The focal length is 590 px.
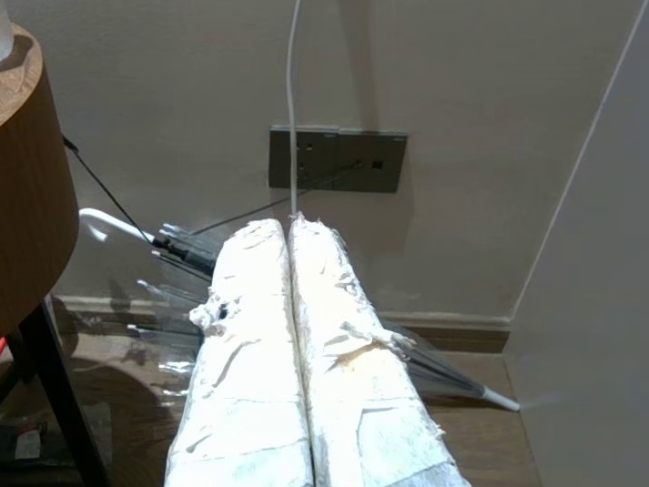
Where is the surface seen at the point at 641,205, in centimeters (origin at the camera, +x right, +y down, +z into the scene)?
(31.8, -3.8, 64.9)

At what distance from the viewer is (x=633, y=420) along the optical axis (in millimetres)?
647

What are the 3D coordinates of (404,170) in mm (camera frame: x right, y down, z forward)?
(100, -94, 796)

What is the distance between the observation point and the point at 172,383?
883 millimetres

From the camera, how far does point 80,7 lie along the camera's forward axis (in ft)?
2.062

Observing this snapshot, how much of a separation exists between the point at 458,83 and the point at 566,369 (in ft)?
1.263

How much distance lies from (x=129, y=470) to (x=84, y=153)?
0.441 meters

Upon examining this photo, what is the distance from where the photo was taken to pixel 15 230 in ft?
1.294

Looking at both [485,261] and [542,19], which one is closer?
[542,19]

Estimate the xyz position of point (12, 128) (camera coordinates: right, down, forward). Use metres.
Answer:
(-0.211, -0.079, 0.372)

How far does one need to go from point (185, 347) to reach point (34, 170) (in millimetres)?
569

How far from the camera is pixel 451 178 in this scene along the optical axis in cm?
80.9

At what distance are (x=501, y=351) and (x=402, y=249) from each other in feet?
0.890

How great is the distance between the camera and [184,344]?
0.929m

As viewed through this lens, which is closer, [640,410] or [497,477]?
[640,410]

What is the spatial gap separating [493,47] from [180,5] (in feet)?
1.151

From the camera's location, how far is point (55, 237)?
0.447 meters

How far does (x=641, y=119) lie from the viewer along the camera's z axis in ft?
2.152

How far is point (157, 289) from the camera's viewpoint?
892mm

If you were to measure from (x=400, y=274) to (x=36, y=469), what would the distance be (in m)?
0.602

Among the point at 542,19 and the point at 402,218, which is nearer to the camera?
the point at 542,19
